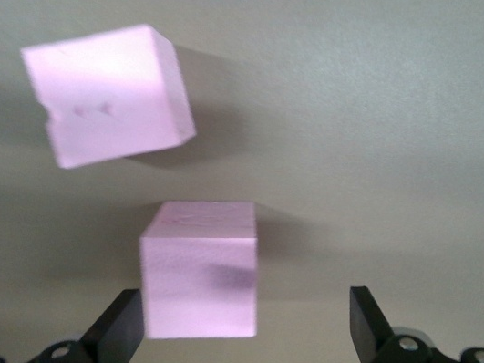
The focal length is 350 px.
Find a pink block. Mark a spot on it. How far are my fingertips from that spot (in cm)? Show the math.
Where the fingertips would meet: pixel (246, 292), depth ~ 16.4 cm
Pink block: pixel (110, 88), depth ~ 17.3 cm
Forward = object depth - fingertip depth = 17.3 - 16.4 = 0.9 cm
Right of the fingertips ~ -6.8 cm
Down from the fingertips ~ -9.7 cm
Distance = sqrt(forward**2 + right**2 + down**2) = sqrt(0.9**2 + (-6.8)**2 + (-9.7)**2) = 11.9 cm
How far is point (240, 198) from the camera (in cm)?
24.8
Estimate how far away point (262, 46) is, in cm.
22.9
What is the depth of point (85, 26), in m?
0.221
